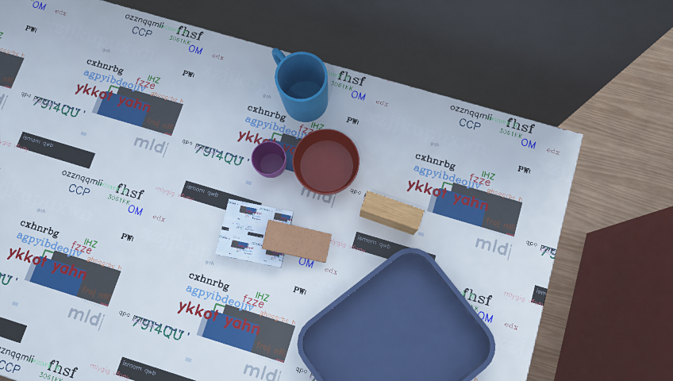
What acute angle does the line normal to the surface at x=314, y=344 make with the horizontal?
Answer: 90 deg
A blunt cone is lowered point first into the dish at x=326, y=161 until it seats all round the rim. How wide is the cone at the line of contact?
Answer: 11 centimetres
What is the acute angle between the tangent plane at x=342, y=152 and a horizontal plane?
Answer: 1 deg
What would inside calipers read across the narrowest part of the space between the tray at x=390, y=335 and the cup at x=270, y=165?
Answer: 21 centimetres
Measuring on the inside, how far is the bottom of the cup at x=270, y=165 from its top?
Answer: 5 centimetres
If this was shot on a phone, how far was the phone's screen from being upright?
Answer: 79 deg
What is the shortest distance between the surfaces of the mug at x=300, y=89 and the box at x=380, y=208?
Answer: 16 centimetres
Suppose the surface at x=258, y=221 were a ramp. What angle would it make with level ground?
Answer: 0 deg
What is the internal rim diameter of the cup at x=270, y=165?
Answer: 5 centimetres
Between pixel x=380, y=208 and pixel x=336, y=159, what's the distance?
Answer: 13 centimetres
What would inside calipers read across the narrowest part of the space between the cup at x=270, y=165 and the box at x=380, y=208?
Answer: 14 centimetres
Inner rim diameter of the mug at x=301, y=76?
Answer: 7 centimetres
